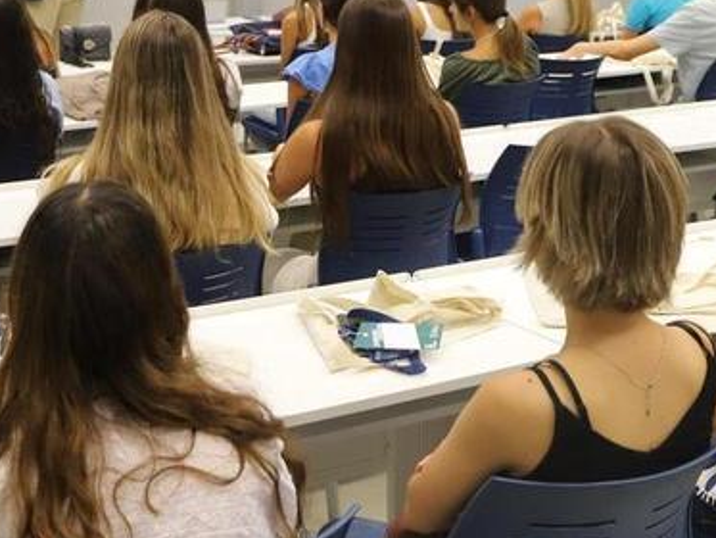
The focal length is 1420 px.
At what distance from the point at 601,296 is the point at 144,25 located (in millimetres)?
1432

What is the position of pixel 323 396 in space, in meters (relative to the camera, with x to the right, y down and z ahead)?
(-0.05, 0.20, 2.19)

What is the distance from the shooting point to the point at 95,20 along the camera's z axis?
9.55 metres

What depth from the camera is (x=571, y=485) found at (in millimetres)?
1665

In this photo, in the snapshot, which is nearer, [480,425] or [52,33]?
[480,425]

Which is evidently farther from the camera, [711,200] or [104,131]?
[711,200]

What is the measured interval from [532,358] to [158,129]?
97cm

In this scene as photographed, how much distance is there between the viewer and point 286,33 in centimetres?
611

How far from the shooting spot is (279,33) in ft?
22.4

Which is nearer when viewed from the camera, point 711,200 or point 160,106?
point 160,106

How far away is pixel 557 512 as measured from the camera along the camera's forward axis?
5.55ft

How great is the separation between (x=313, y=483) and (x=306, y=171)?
85 centimetres

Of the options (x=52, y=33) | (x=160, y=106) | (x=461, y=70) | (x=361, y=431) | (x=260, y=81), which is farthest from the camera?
(x=52, y=33)

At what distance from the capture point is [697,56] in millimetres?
5984

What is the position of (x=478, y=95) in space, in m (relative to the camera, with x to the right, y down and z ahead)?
(0.41, -0.59, 4.87)

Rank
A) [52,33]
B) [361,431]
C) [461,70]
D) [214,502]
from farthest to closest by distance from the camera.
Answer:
[52,33]
[461,70]
[361,431]
[214,502]

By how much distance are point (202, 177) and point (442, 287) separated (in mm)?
539

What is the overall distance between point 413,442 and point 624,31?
14.7 feet

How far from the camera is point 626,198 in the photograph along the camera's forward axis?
183 cm

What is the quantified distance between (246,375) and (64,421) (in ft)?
1.03

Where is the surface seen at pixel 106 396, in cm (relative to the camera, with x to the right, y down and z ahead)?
(-28, 14, 156)

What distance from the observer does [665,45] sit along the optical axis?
600 centimetres

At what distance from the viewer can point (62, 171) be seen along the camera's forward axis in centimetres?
307
